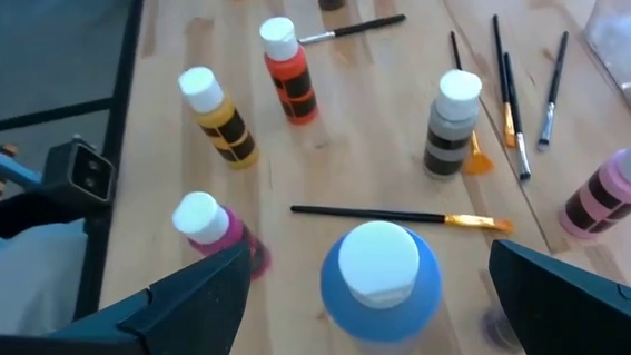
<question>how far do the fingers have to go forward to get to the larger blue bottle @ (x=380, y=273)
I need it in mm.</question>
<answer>6</answer>
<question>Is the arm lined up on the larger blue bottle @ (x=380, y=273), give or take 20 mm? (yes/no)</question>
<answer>yes</answer>
